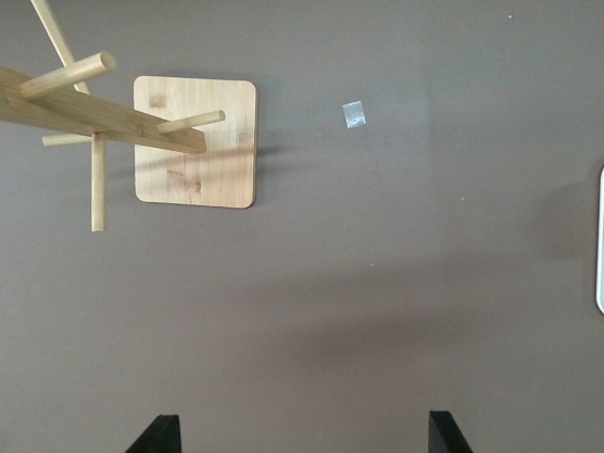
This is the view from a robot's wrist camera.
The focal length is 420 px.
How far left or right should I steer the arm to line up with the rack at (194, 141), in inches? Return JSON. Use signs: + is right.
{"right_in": -6.2}
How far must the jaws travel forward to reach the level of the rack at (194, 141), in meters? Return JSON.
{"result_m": 0.360}
